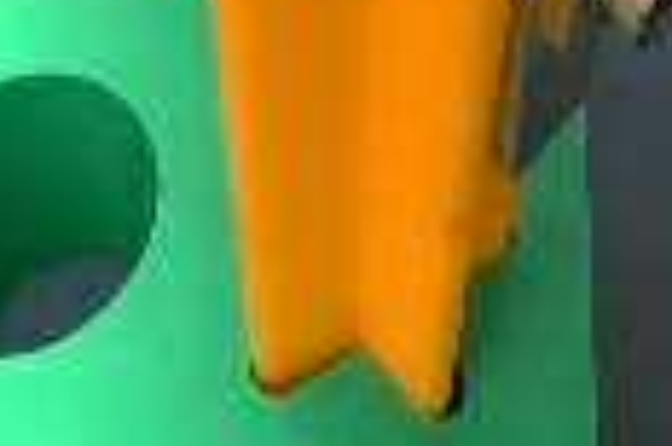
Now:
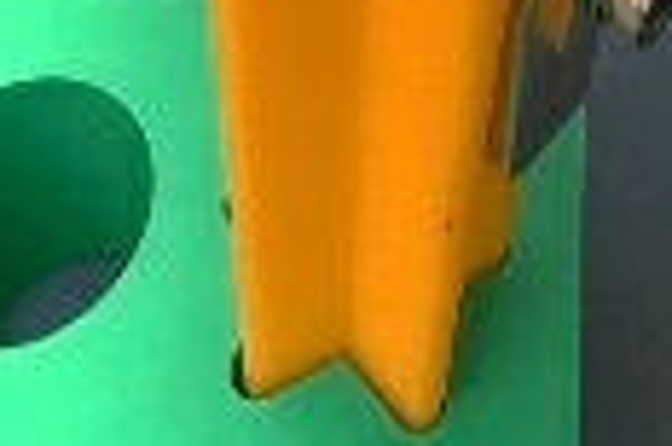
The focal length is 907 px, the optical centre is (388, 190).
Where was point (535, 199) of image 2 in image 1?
[572, 181]
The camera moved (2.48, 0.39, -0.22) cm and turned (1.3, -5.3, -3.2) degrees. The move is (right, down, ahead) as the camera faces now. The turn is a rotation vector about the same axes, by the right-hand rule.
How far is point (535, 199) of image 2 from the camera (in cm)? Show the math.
In image 1: (572, 181)
Lens distortion: small
Without the rotation = (572, 181) rotated by (-1.3, 5.3, 3.2) degrees = (661, 215)
Shift in x = 661 - 535 = 126 px
Pixels from centre = 661 - 388 = 273 px
Depth = (focal length * move right - pixels from centre * move ahead) / shift = (907 * 2.48 - 273 * (-0.22)) / 126 = (2249.36 - (-60.06)) / 126 = 2309.42 / 126 = 18.3 cm
